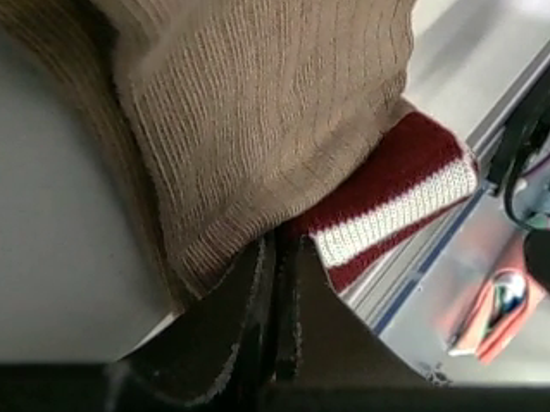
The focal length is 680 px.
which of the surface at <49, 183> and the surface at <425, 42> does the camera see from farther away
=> The surface at <425, 42>.
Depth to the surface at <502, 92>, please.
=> Approximately 0.325 m.
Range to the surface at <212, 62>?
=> Approximately 0.102 m.
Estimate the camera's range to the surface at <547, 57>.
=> Approximately 0.370 m.
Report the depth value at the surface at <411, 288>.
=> Approximately 0.347 m.
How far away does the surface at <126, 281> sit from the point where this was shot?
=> Approximately 0.122 m.
